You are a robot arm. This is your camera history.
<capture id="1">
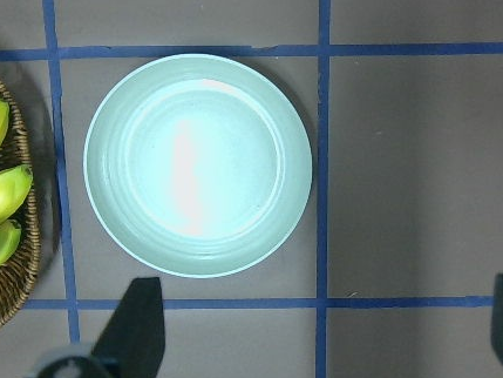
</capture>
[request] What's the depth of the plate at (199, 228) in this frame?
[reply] About 51.2 centimetres from the camera.
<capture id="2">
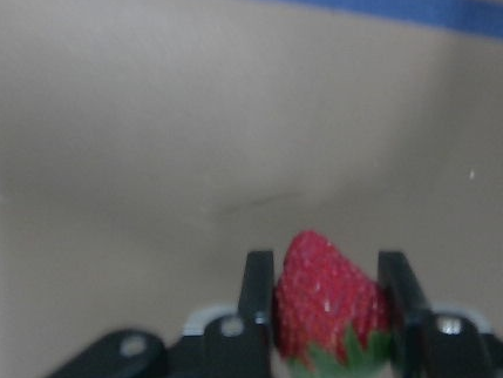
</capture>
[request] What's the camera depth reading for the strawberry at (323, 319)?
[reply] Close to 13.7 centimetres.
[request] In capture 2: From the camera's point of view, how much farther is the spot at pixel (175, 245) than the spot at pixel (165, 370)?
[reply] 5.9 centimetres behind.
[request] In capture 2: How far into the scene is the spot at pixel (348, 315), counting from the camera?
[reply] 13.7 centimetres.
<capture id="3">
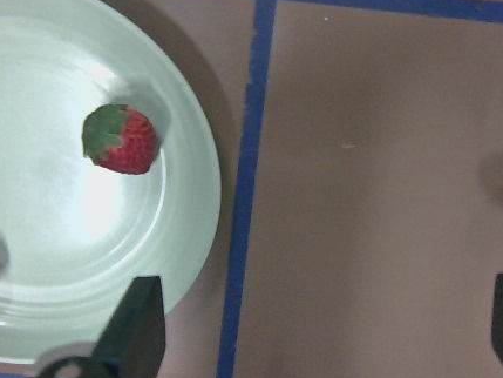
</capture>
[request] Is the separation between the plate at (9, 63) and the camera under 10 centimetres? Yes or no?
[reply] no
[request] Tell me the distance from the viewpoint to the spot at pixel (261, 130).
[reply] 27.5 centimetres, roughly.
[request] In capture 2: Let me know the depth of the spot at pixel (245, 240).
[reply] Approximately 16.7 centimetres.
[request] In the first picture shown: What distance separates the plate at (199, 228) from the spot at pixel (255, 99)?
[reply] Straight line: 13.0 centimetres.
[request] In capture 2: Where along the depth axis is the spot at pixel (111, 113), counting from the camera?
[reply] Somewhere near 15.5 centimetres.
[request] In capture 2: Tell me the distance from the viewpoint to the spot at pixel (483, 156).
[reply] Looks like 15.5 centimetres.
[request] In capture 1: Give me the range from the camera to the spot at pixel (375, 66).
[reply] Roughly 47.3 centimetres from the viewpoint.
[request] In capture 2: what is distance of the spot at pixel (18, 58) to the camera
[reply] 15.1 centimetres.
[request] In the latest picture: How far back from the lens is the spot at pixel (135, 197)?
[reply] Its depth is about 28.4 centimetres.
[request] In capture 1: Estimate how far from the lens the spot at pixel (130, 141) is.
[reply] About 49.5 centimetres from the camera.
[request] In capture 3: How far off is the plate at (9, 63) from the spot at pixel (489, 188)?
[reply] They're about 24.6 centimetres apart.
